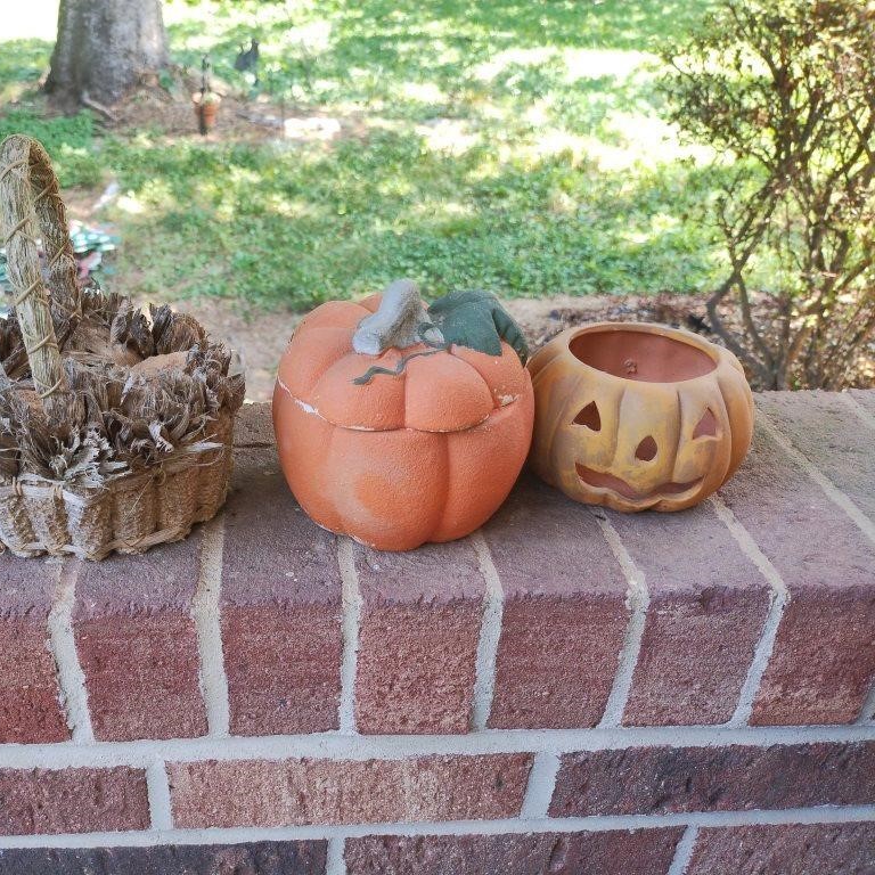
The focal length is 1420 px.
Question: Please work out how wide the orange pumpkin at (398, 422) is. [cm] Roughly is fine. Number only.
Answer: 15

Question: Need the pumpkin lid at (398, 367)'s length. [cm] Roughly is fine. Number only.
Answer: 14

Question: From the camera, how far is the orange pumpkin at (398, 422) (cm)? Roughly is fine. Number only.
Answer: 78

